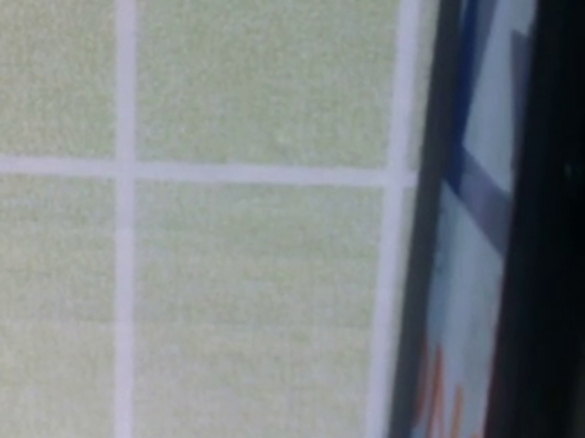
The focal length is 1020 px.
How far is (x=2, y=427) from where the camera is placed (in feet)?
0.531

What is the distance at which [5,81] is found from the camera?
14.5 centimetres

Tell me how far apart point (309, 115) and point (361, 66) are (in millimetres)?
10

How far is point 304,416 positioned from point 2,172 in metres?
0.060

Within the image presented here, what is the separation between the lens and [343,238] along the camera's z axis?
154 mm

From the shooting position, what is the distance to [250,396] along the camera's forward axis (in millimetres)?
162

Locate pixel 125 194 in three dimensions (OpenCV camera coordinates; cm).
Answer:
(-2.5, -0.4, 15.1)

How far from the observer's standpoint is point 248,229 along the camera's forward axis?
15.3cm

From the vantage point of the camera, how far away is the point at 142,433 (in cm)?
16.4

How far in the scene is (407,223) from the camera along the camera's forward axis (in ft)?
0.504

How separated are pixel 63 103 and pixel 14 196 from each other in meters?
0.016

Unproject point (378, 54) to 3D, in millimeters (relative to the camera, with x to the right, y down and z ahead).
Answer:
(12, -23, 145)

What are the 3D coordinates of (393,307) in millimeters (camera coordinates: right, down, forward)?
(16, 14, 158)

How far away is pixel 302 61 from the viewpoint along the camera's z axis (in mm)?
145

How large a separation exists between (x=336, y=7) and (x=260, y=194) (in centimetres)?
3.0

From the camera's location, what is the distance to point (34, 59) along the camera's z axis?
14.4 centimetres

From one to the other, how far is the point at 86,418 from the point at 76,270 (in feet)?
0.083
